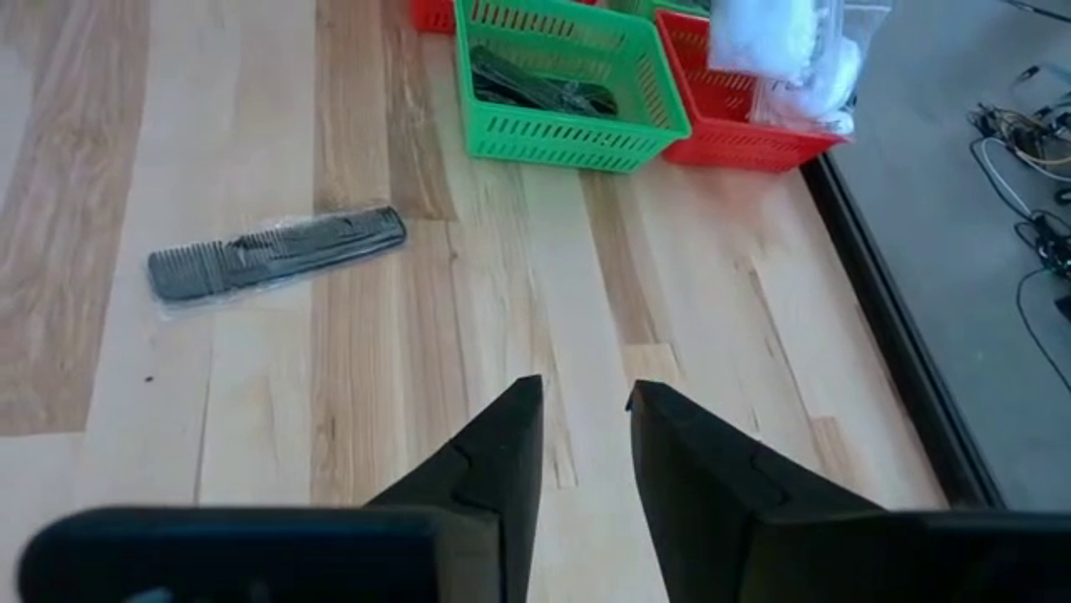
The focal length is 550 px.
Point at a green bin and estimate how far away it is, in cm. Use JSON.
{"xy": [589, 44], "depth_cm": 40.4}
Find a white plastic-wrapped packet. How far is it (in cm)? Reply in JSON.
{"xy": [772, 34], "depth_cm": 39.1}
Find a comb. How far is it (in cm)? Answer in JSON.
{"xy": [198, 270], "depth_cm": 26.8}
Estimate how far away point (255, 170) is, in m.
0.304
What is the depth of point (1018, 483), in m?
1.715
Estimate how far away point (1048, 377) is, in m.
2.038
